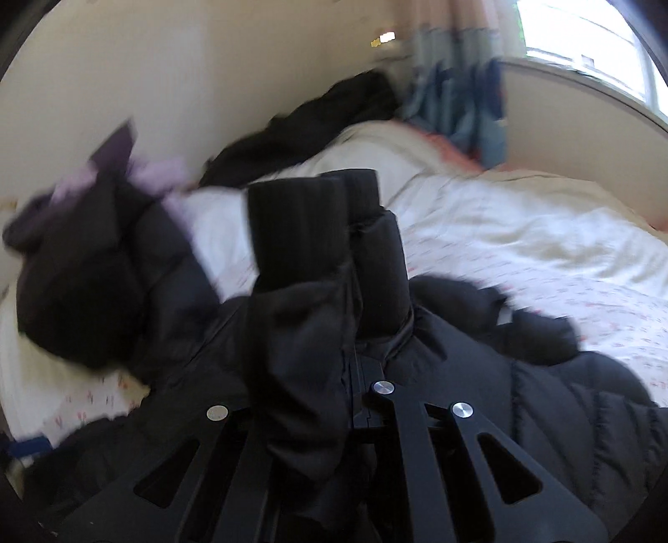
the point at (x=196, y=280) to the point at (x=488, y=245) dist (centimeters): 47.4
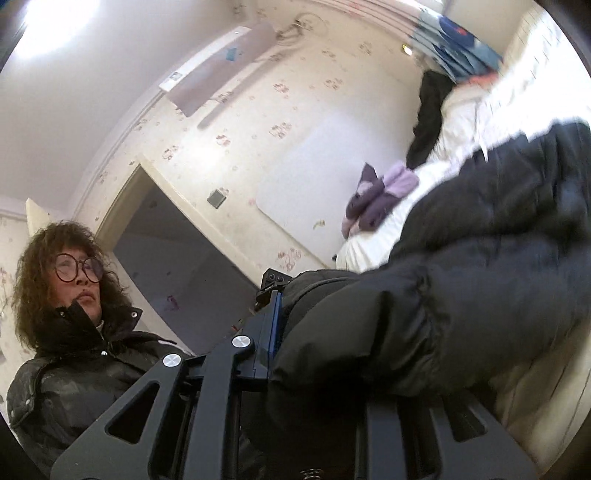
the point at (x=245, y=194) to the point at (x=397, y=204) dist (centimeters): 70.6
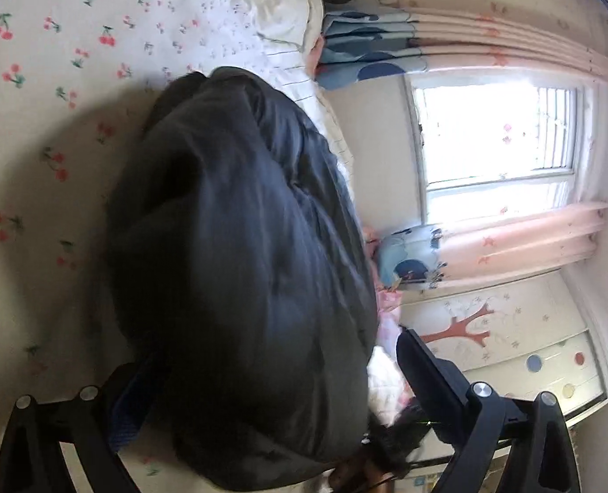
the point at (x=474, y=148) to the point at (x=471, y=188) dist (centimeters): 25.5
